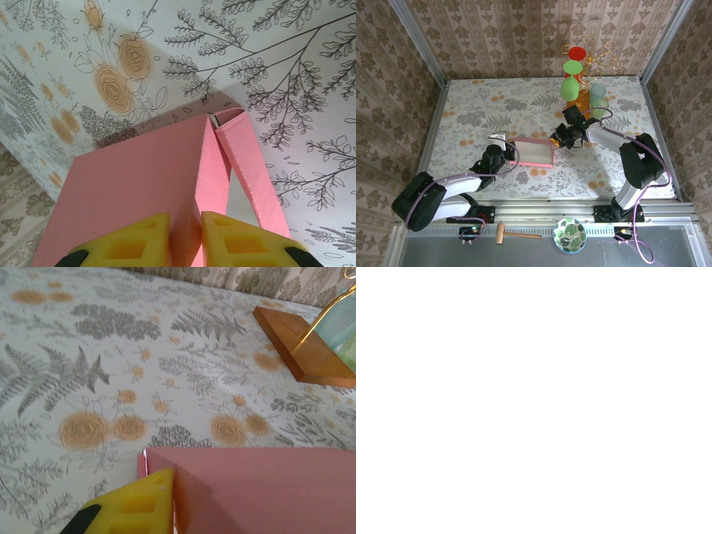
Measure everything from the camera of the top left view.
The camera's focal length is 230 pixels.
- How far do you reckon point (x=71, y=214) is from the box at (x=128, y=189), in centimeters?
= 7.4
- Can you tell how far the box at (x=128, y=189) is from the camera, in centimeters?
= 14.5
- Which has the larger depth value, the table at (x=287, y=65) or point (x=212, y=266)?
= table at (x=287, y=65)
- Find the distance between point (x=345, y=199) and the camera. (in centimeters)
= 11.9
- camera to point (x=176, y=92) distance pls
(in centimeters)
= 14.6
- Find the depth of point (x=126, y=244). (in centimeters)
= 7.2
